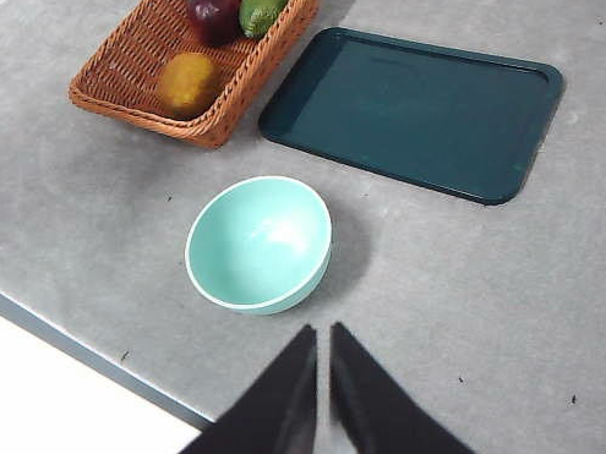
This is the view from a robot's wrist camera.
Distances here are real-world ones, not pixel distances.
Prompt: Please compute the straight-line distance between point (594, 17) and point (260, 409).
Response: 0.587 m.

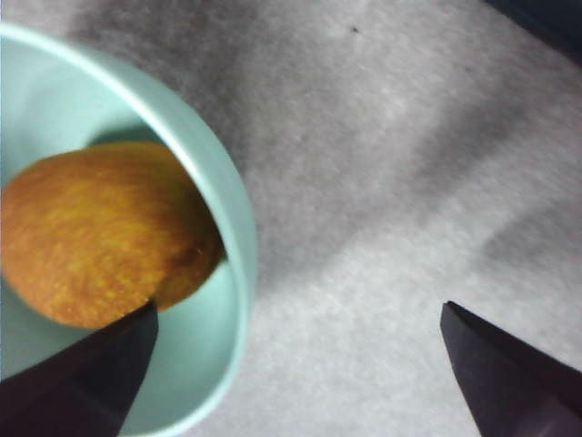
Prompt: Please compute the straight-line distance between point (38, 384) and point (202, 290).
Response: 0.086 m.

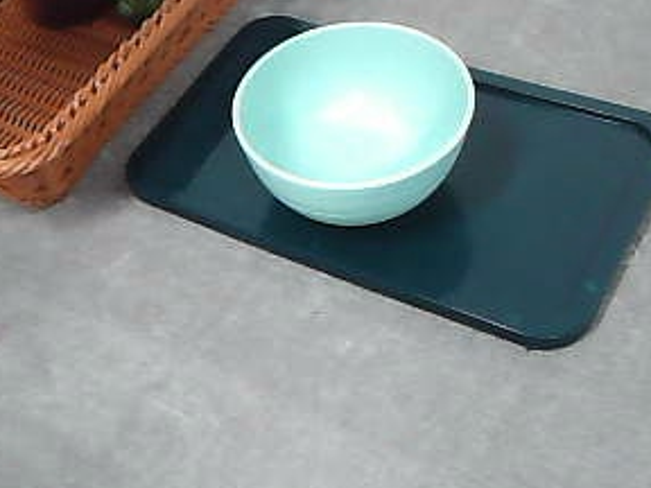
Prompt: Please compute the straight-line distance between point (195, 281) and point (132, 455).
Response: 0.104 m.

